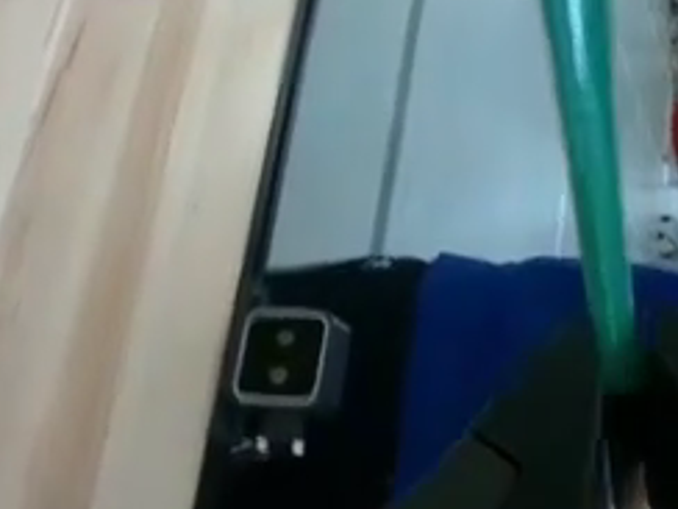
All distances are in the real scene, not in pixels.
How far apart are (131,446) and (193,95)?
0.516ft

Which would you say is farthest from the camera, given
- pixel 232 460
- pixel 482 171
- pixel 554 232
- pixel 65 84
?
pixel 554 232

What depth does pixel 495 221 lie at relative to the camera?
10.306ft

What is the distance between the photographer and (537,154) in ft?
11.747

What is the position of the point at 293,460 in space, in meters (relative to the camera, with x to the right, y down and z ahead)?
(-0.019, 0.099, 0.456)

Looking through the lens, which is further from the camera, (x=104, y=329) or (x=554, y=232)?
(x=554, y=232)

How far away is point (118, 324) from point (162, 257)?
0.038 m

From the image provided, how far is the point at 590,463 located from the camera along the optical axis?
0.070 metres

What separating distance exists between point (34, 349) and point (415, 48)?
91.22 inches

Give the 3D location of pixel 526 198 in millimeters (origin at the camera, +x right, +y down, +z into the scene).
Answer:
(735, -215, 3466)

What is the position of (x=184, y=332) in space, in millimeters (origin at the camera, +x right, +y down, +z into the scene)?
(-66, 34, 432)

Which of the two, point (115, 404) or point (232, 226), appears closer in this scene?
point (115, 404)

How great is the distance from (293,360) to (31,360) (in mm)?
121

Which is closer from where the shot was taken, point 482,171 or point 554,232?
point 482,171

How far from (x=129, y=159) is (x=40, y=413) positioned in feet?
0.350

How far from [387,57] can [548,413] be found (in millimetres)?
2413

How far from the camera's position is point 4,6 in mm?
347

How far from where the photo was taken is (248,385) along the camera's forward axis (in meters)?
0.443

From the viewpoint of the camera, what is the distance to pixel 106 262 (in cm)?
39.1

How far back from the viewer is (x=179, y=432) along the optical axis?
43.1 cm

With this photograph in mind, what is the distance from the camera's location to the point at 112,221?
0.394m

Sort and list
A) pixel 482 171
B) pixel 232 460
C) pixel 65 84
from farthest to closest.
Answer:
pixel 482 171
pixel 232 460
pixel 65 84

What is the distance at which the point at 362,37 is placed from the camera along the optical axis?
2.298 meters
